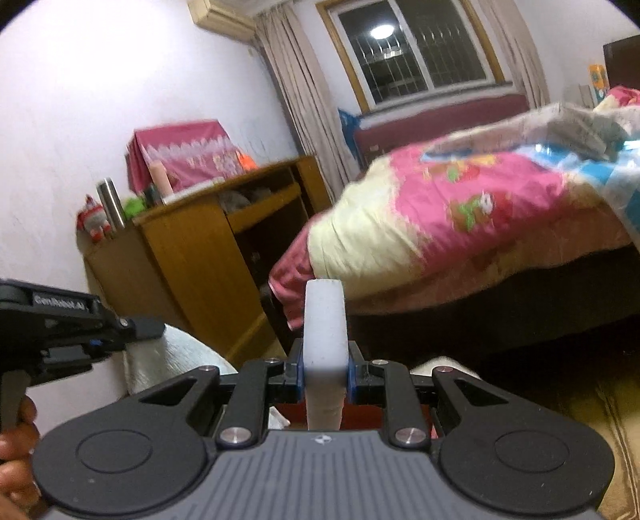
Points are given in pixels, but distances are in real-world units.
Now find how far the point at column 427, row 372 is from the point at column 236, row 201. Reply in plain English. Best guess: 94.8cm.
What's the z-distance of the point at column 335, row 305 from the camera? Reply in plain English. That's 12.4cm.
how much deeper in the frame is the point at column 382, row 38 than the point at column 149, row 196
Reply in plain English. 139.1cm.
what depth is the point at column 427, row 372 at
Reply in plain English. 39.0cm or so.
